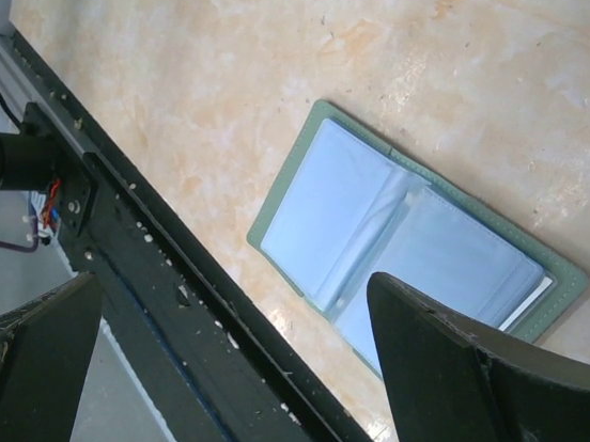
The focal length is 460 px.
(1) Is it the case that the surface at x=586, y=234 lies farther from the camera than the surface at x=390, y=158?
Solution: No
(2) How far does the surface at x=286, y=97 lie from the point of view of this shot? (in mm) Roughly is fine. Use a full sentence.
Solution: The picture puts the surface at x=286, y=97 at a depth of 290 millimetres.
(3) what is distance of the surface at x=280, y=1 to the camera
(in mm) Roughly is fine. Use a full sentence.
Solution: The distance between the lens and the surface at x=280, y=1 is 290 millimetres.
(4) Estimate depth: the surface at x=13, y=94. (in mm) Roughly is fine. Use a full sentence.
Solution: The distance between the camera and the surface at x=13, y=94 comes out to 586 millimetres.
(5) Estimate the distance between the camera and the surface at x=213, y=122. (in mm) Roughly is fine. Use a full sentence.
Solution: The picture puts the surface at x=213, y=122 at a depth of 335 millimetres.
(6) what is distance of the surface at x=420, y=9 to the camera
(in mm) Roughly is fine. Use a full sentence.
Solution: Seen from the camera, the surface at x=420, y=9 lies at a depth of 234 millimetres.
